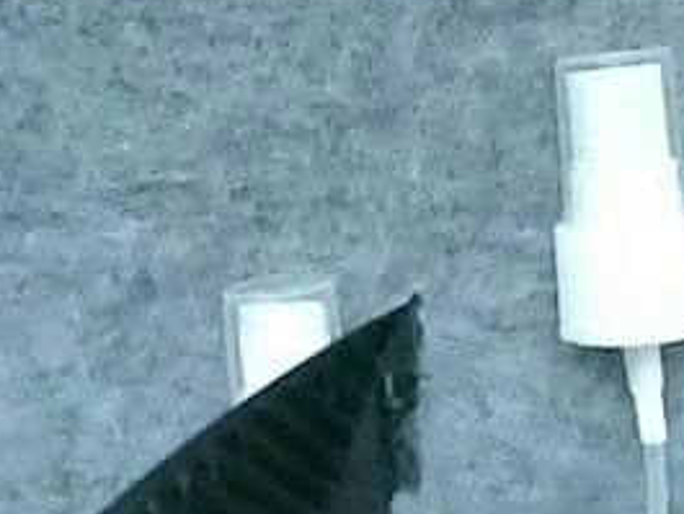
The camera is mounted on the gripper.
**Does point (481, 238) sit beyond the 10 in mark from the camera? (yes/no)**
No

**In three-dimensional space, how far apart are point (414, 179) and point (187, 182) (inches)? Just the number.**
1.5

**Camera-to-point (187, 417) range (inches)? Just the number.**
7.9

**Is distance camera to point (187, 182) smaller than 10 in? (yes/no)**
Yes

